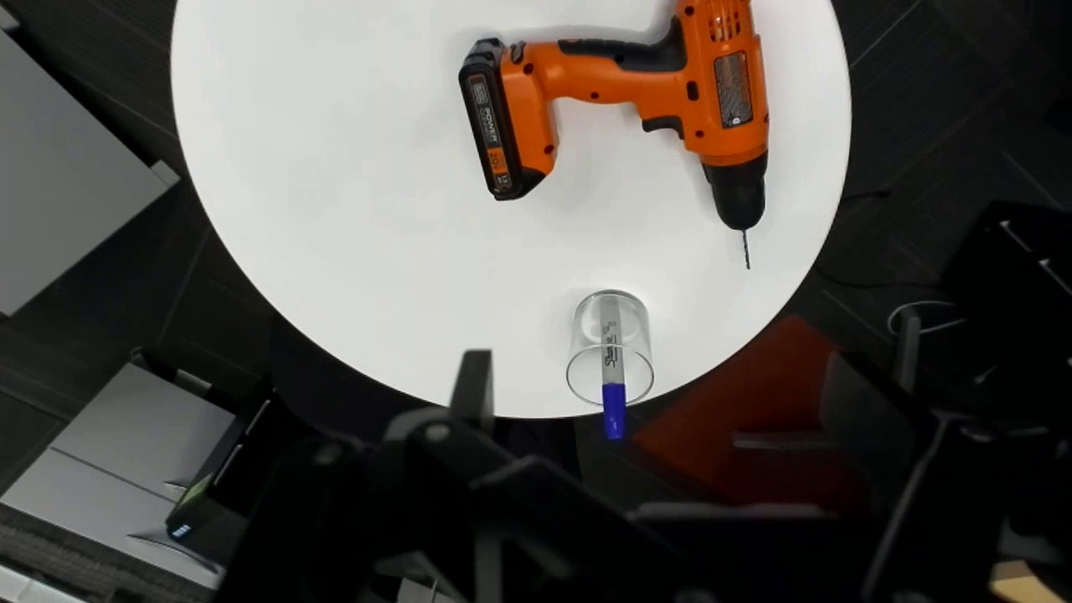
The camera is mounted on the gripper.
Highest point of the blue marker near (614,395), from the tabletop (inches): 5
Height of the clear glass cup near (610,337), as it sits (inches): 3
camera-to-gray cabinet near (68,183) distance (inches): 45
